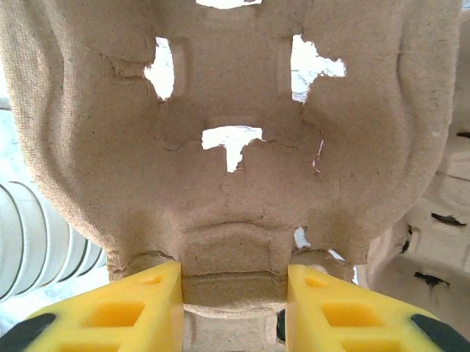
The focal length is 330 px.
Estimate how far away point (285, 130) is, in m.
0.102
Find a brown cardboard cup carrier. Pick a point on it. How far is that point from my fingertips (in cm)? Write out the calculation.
Where the fingertips would meet: at (234, 280), depth ≈ 9.3 cm
Brown cardboard cup carrier: at (115, 154), depth ≈ 9.0 cm
Ahead = object depth − fingertip depth = 9.0 − 9.3 = -0.3 cm
Right of the fingertips ≈ -3.2 cm
Down from the fingertips ≈ -3.6 cm
Straight-line distance = √(ahead² + right² + down²) = √((-0.3)² + (-3.2)² + (-3.6)²) = 4.8 cm
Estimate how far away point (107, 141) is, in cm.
8.8
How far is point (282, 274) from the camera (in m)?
0.091
